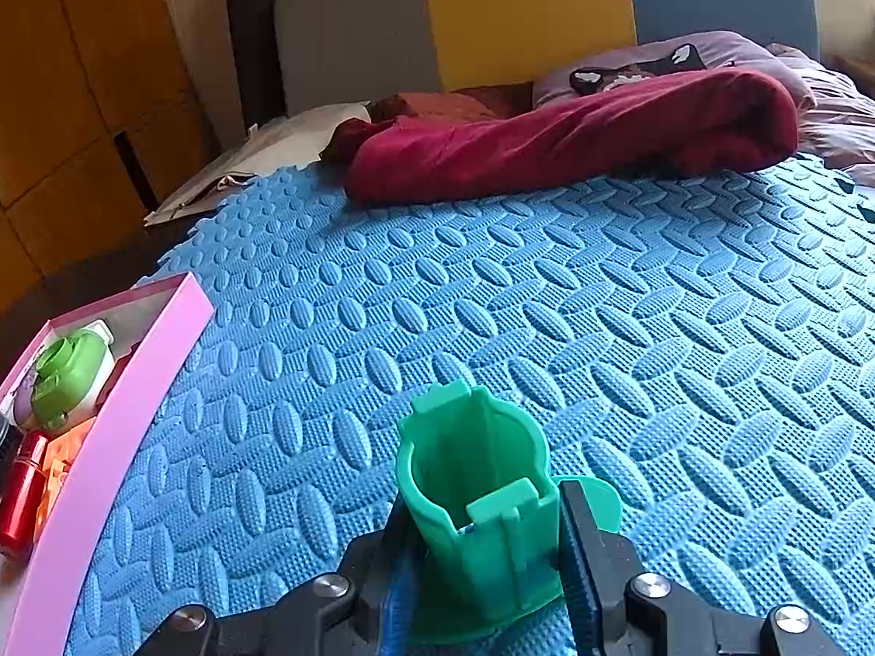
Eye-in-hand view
**Question:** If this photo were flipped top-to-bottom, on which side would the maroon cloth near (730, 118) appear, left or right? Answer in JSON.
**Answer:** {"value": "right"}

**Question:** To hold on to the part of the maroon cloth near (730, 118) with a single half-width crop, which side should I cut away, right or left? Answer in JSON.
**Answer:** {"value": "left"}

